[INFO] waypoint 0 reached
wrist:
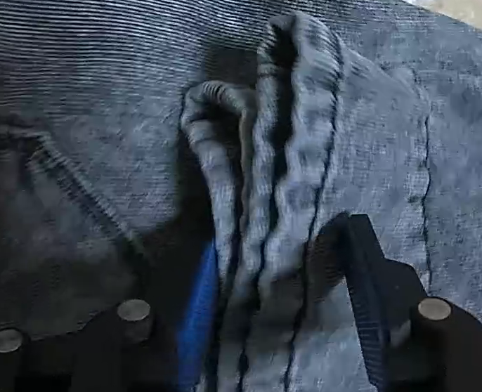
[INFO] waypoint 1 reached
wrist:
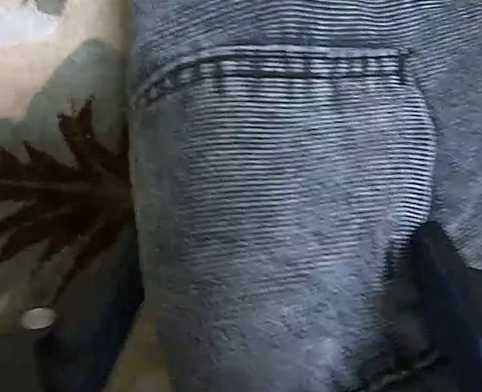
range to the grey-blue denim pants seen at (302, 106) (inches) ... 4
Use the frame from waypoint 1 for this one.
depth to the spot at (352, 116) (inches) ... 4
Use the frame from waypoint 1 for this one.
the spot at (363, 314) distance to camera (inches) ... 3
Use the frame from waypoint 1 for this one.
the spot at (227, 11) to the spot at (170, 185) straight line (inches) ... 2
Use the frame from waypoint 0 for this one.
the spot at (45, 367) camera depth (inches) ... 3
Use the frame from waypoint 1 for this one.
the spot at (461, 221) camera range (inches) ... 4
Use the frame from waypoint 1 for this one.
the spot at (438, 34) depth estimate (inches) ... 4
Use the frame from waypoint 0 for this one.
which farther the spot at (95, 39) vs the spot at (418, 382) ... spot at (95, 39)
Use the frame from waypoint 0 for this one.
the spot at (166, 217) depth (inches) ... 5
